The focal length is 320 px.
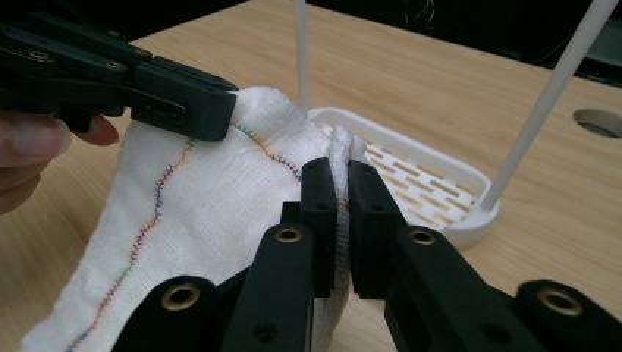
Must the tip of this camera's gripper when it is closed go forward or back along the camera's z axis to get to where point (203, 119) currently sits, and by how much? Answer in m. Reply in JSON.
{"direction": "forward", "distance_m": 0.020}

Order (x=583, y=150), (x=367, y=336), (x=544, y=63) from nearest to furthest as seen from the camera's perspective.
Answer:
1. (x=367, y=336)
2. (x=583, y=150)
3. (x=544, y=63)

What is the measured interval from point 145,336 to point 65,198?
0.259 meters

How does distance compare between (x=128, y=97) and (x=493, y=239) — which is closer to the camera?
(x=128, y=97)

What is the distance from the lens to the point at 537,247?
0.210 metres

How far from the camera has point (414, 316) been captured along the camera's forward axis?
0.223 ft

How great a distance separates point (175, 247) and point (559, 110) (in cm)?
37.4

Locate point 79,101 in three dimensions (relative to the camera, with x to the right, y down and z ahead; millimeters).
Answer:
(-80, -26, 110)

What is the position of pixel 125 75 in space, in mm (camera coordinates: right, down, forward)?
(-73, -40, 126)

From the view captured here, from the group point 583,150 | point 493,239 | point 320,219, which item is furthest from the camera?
point 583,150

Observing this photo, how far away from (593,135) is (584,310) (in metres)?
0.331

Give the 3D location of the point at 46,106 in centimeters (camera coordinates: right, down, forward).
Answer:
(-8.7, -2.3, 10.4)

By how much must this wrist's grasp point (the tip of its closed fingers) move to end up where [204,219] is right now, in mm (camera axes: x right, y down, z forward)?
(-52, 11, 17)

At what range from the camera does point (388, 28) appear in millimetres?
478

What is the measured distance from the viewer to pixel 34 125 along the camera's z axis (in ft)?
0.376

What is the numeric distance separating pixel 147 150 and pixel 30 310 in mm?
128

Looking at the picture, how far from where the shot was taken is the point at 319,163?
0.102 meters

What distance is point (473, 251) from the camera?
209mm

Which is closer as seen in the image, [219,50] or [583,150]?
[583,150]

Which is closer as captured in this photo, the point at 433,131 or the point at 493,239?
the point at 493,239

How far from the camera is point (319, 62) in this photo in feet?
1.327

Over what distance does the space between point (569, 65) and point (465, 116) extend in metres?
0.190

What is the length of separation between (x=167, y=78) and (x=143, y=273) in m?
0.083

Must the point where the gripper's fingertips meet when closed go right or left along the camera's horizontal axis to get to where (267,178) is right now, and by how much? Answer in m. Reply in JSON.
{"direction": "left", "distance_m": 0.024}

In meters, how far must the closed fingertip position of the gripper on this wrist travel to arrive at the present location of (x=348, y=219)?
0.019

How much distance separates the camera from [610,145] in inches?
11.08

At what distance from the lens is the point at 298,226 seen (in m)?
0.072
